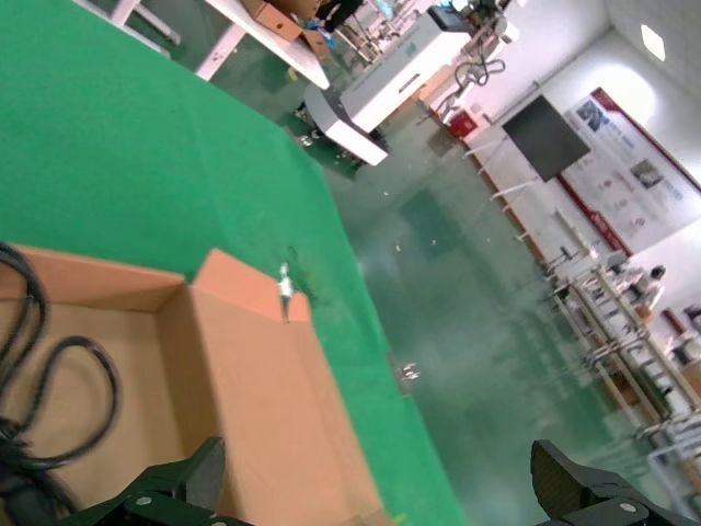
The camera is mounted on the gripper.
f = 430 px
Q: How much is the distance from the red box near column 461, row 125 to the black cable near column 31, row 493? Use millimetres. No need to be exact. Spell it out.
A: Six thousand eight hundred sixty-nine millimetres.
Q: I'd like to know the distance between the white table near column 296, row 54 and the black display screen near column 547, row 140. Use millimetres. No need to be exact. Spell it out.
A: Five thousand seven hundred one millimetres.
